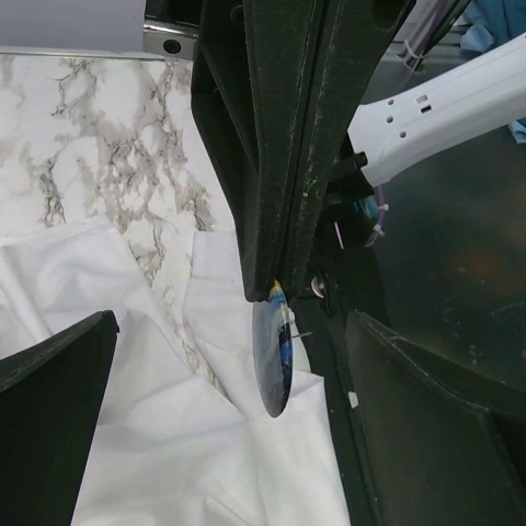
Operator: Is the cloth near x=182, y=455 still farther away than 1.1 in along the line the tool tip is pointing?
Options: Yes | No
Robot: No
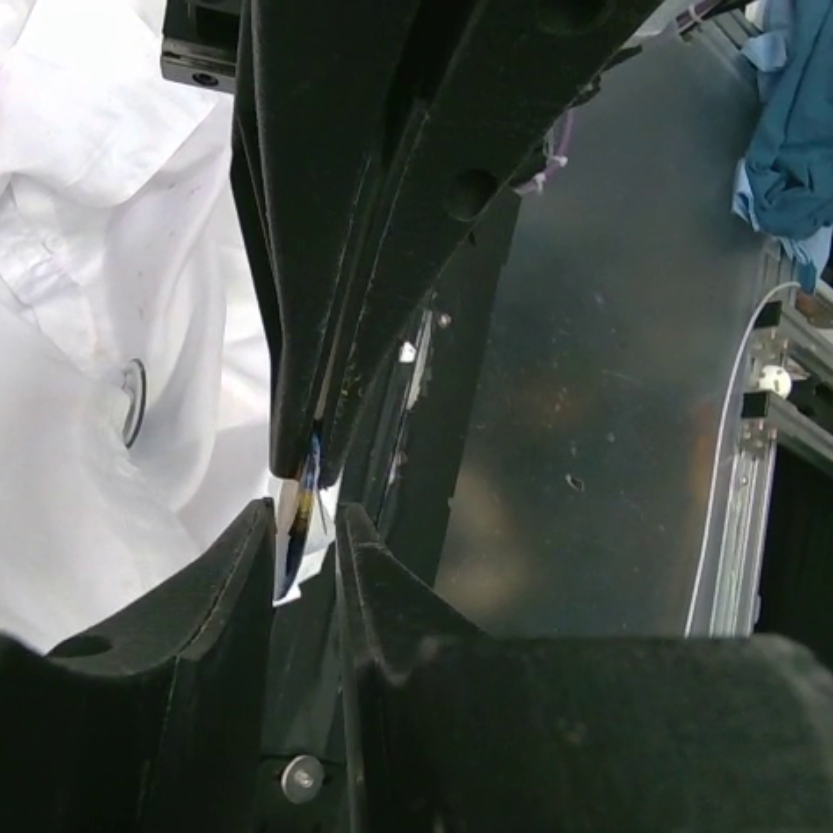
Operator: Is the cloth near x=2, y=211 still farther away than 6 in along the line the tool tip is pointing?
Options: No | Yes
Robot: Yes
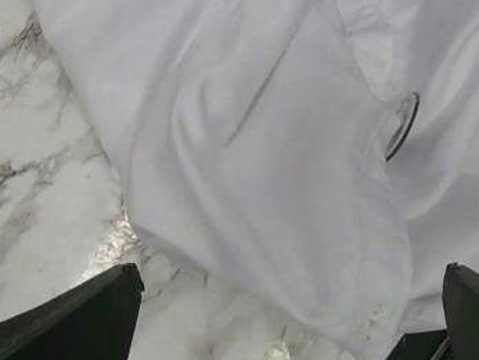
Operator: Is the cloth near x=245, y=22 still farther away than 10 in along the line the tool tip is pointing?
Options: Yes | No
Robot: No
